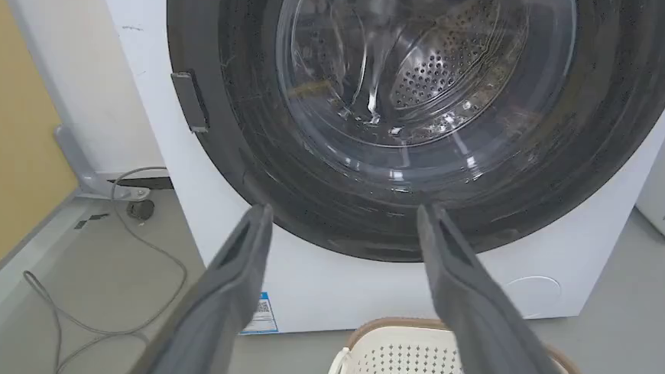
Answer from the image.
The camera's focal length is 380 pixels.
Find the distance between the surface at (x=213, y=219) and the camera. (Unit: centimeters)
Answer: 51.0 cm.
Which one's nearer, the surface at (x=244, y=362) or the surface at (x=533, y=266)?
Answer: The surface at (x=533, y=266) is closer.
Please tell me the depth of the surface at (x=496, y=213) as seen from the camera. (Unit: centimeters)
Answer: The surface at (x=496, y=213) sits about 44.0 cm away.
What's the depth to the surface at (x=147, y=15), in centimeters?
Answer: Depth: 36.7 cm.
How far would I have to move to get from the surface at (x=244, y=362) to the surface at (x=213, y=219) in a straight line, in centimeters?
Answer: Around 29.6 cm.
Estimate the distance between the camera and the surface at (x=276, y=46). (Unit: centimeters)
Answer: 39.1 cm, roughly.
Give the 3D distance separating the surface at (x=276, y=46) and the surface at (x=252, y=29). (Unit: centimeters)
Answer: About 3.2 cm, straight-line.
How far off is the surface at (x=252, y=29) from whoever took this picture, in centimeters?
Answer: It's about 36.6 cm away.
